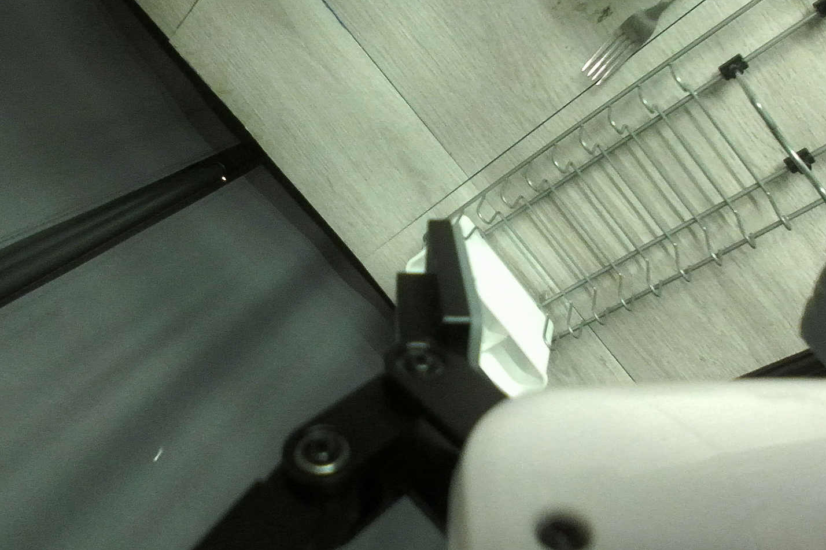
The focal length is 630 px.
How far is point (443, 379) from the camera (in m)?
0.102
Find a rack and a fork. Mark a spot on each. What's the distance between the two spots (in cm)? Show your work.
Rack: pixel (629, 205), depth ≈ 54.9 cm
Fork: pixel (633, 33), depth ≈ 49.4 cm
Difference in the image plane ≈ 13.4 cm
Depth difference = 54.9 - 49.4 = 5.5 cm
Distance = √(difference in the image plane² + depth difference²) = √(13.4² + 5.5²) = 14.5 cm
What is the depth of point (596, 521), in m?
0.066
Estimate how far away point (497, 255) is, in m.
0.605
